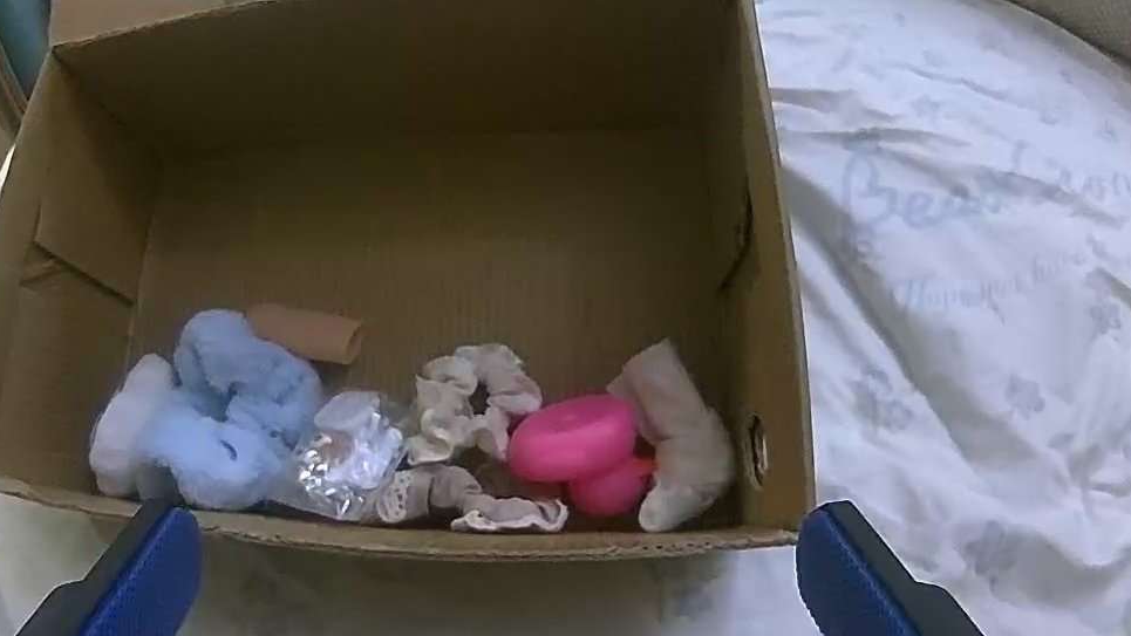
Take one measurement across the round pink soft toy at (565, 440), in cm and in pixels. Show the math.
True size ≈ 4.6 cm
Edge pixels: (507, 454), (635, 425)
Size in the image = √((635 − 507)² + (454 − 425)²) = 131 px
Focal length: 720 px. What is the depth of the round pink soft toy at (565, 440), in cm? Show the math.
Distance = focal length × true size / size in the image = 720 × 4.6 / 131 = 25.3 cm
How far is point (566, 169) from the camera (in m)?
0.32
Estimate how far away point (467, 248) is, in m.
0.31
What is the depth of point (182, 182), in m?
0.34
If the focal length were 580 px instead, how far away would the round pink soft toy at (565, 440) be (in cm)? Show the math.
Distance = focal length × true size / size in the image = 580 × 4.6 / 131 = 20.4 cm
